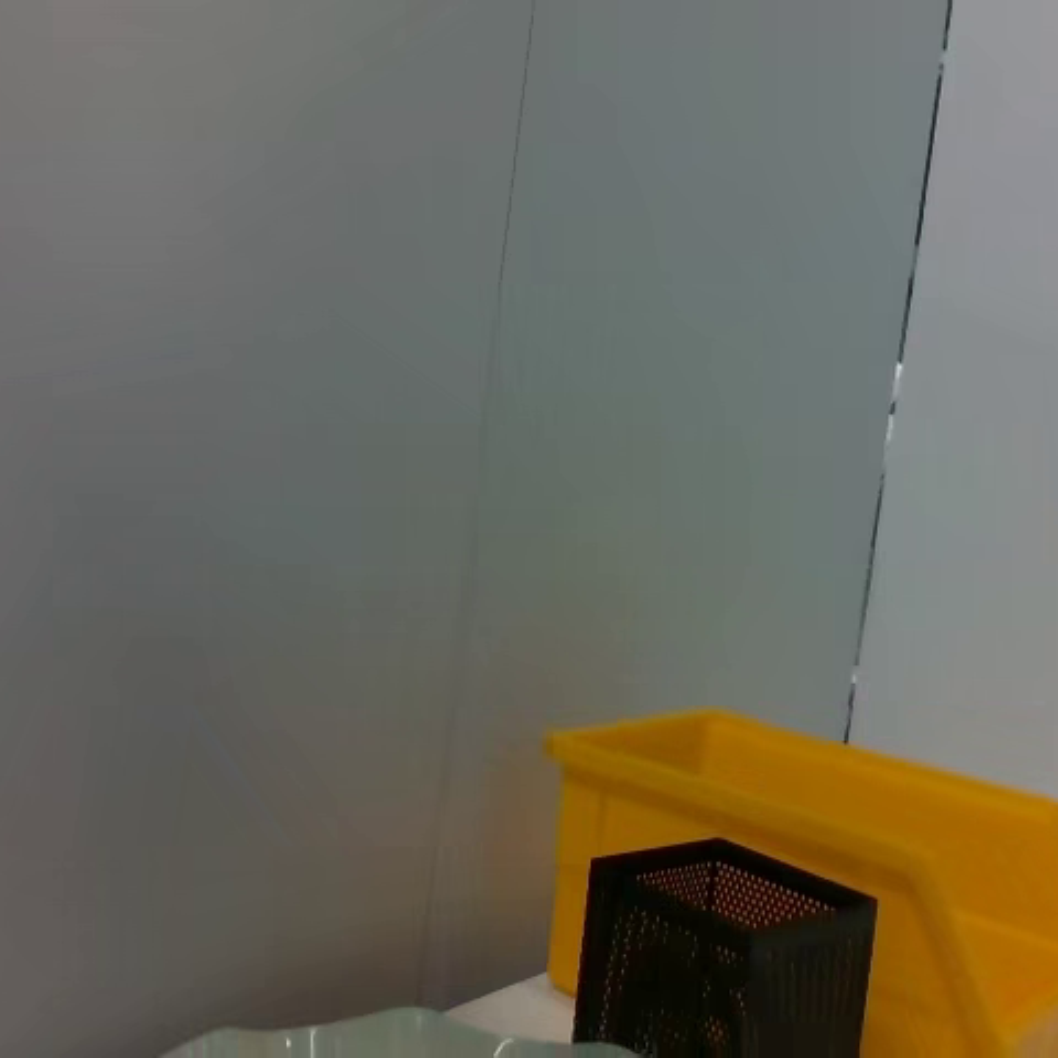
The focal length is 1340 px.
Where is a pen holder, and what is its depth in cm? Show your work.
Position in the image: (719, 948)
Edge pixels: (583, 938), (871, 967)
Size in the image = sqrt((871 - 583)^2 + (967 - 938)^2) = 289 px
Actual size ≈ 9.6 cm
Distance from the camera = focal length * actual size / size in the image = 1340 * 9.6 / 289 = 44.5 cm
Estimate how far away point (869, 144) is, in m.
0.84
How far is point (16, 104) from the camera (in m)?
0.44
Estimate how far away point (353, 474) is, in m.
0.56
